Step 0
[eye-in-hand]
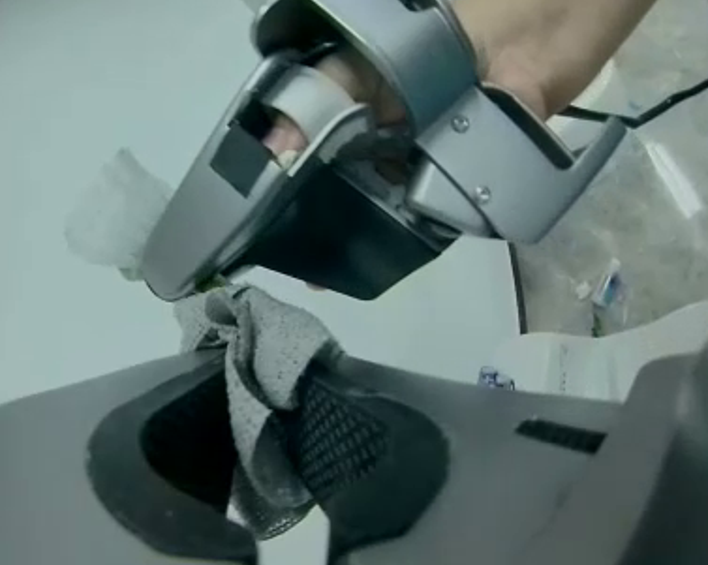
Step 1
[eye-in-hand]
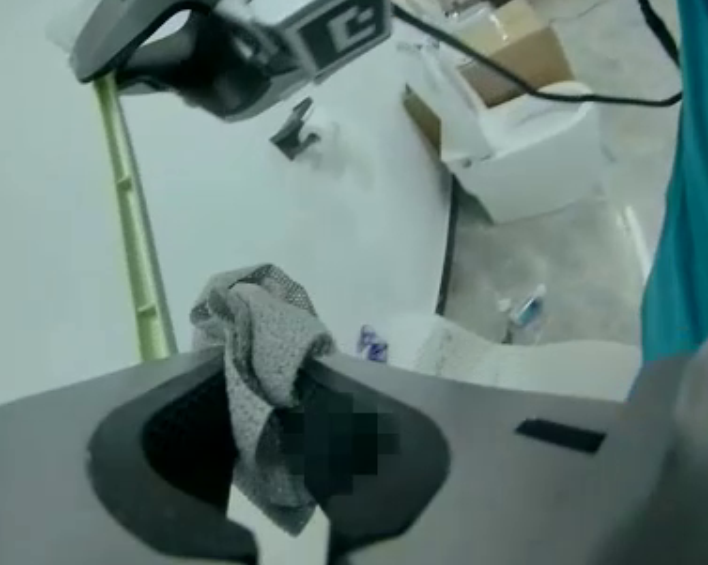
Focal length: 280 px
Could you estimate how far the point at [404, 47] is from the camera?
0.920 m.
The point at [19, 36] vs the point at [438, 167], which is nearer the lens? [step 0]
The point at [438, 167].
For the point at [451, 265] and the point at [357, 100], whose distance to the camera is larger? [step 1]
The point at [451, 265].
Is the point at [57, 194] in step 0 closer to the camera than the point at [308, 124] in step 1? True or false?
True.
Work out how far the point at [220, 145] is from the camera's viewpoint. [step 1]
0.598 m.
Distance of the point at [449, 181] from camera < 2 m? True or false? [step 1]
True.
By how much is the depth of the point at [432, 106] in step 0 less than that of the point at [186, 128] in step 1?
0.431 m.
